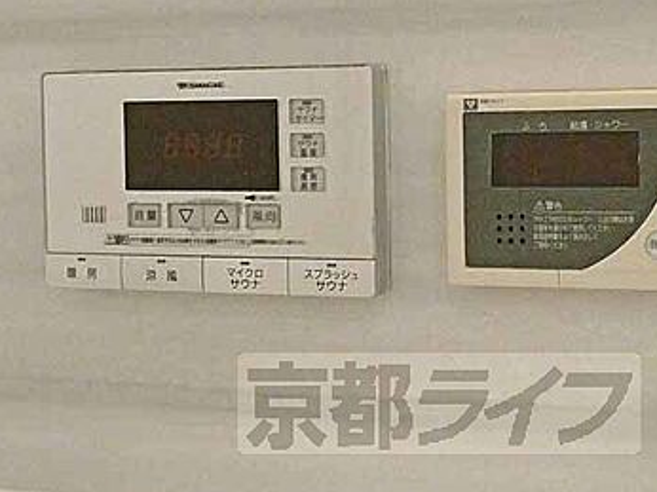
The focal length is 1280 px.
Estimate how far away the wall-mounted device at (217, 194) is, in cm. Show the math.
Edge pixels: (42, 179), (388, 179)
Real span ~ 19.5 cm
Span in the image = 388 - 42 = 346 px
Distance = focal length * real span / span in the image = 1280 * 19.5 / 346 = 72.1 cm
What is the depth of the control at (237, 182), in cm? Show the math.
Edge pixels: (43, 180), (386, 180)
Real span ~ 19.3 cm
Span in the image = 386 - 43 = 343 px
Distance = focal length * real span / span in the image = 1280 * 19.3 / 343 = 72.0 cm
